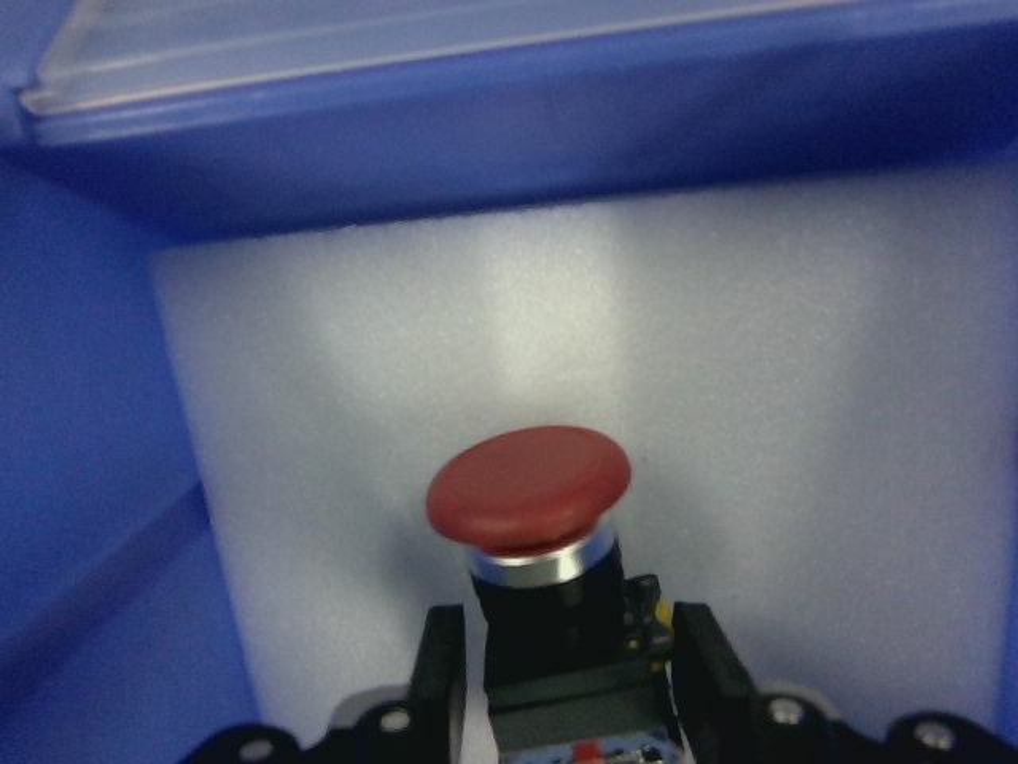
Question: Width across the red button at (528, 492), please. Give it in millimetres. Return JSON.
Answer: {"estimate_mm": 38}

